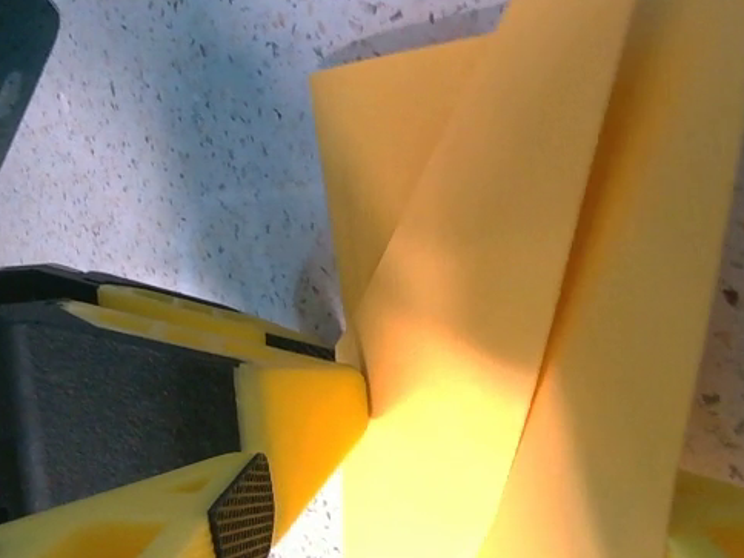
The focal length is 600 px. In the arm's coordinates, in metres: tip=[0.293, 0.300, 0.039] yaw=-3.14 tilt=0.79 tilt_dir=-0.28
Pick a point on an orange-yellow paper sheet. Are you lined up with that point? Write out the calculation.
Orange-yellow paper sheet: pixel (452, 318)
Going straight down, the gripper lands at: (505, 431)
Error right in the image: about -0.013 m
Error up in the image: about 0.018 m
Image right, in the arm's axes = (cos(yaw), sin(yaw)) = (cos(-3.14), sin(-3.14)) = (-1.000, -0.002)
Image up, in the arm's axes = (-sin(yaw), cos(yaw)) = (0.002, -1.000)
Move = error right * image right + error up * image up = -0.013 * (-1.000, -0.002) + 0.018 * (0.002, -1.000) = (0.013, -0.018) m
Target = tip + move = (0.293, 0.300) + (0.013, -0.018) = (0.306, 0.282) m
Length of the move = sqrt(0.013^2 + (-0.018)^2) = 0.022 m
Lined up (within 0.02 m)? 0.022 >= 0.02, so no
